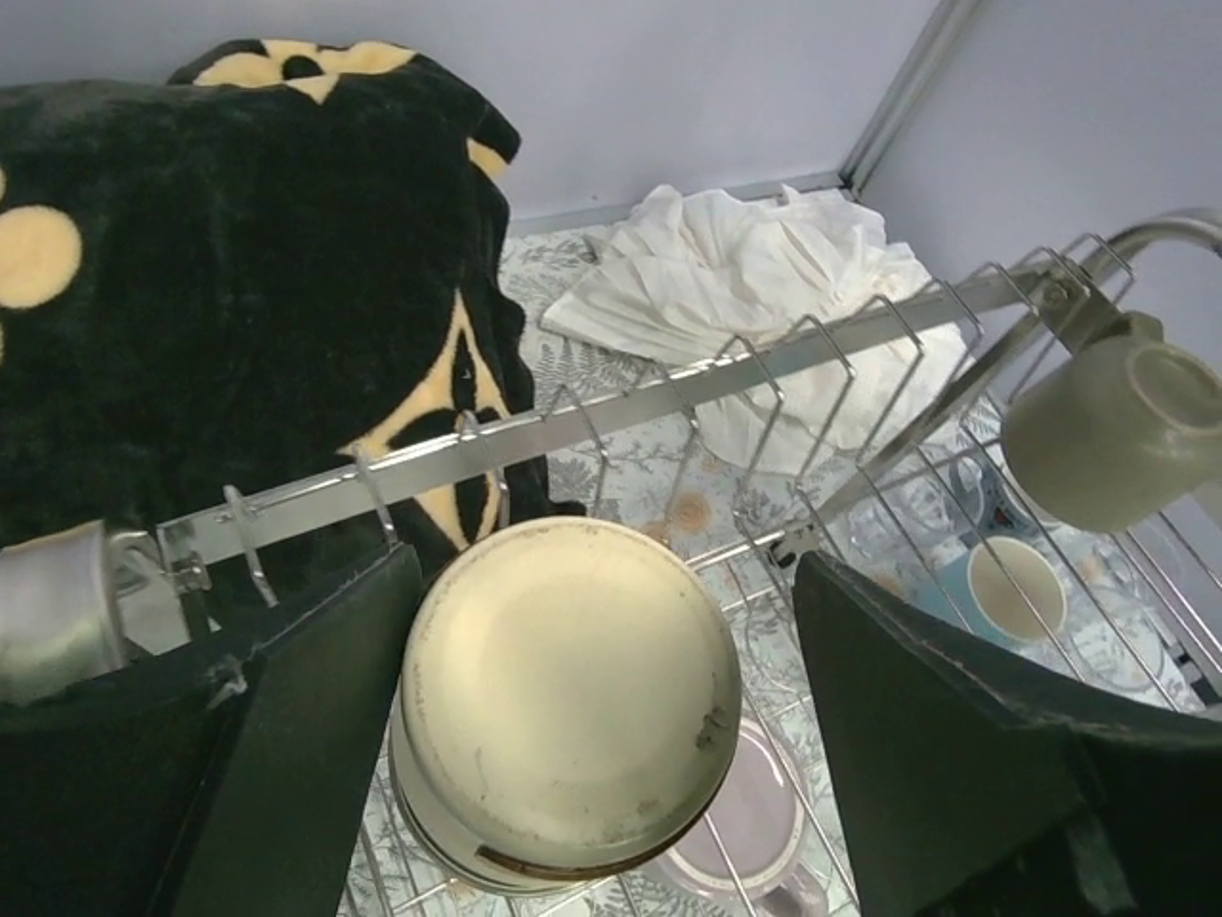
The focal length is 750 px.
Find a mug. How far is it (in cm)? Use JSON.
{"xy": [1114, 438], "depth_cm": 25.8}
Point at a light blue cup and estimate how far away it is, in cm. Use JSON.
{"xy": [974, 583], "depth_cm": 57.5}
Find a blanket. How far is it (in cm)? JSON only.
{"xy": [252, 243], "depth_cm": 37.7}
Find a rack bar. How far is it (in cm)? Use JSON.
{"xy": [298, 507], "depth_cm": 20.3}
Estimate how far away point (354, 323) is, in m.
0.397
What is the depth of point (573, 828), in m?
0.117
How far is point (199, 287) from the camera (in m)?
0.360
